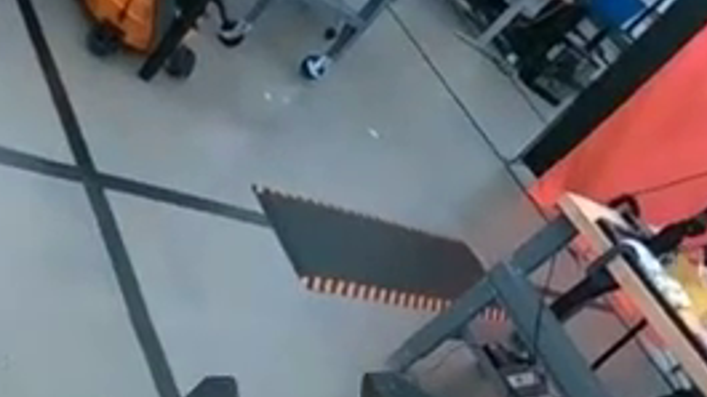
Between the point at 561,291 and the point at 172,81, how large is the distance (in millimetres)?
1585

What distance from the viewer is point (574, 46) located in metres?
5.994

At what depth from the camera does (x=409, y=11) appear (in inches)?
251.16

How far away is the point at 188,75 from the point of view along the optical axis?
3.342m

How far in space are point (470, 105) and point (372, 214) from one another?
2333mm

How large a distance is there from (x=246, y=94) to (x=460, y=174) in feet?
5.019

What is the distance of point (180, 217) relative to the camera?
2.647 metres

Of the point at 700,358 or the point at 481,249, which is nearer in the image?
the point at 700,358

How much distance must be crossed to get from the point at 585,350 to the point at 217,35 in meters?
1.985

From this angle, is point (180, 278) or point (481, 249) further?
point (481, 249)

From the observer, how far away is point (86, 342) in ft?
6.558

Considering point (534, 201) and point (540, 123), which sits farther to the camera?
point (540, 123)

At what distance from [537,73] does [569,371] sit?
12.809 feet

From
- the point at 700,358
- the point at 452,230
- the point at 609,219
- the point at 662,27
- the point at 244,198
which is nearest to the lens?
the point at 700,358

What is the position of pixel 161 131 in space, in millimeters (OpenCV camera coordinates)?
(-663, -229, 2917)

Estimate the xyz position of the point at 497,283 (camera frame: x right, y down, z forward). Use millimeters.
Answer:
(430, 267, 2747)

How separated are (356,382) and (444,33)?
4257 millimetres

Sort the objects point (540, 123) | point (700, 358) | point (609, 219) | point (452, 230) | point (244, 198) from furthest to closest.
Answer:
point (540, 123) > point (452, 230) > point (244, 198) > point (609, 219) > point (700, 358)

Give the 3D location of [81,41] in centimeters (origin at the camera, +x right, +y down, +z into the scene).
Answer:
(-96.3, -55.8, 297.3)

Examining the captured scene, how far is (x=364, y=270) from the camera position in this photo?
10.622ft

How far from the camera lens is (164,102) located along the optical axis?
3.080 metres

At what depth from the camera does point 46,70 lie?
270.7 cm

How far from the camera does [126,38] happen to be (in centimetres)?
302.7
